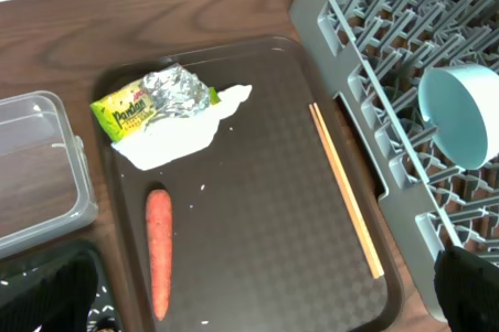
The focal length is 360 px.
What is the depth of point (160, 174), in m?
0.434
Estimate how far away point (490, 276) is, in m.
0.076
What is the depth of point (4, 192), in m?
0.395
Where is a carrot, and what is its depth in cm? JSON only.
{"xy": [159, 213], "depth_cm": 39.3}
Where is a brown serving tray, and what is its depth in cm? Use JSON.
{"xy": [272, 277], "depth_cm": 41.8}
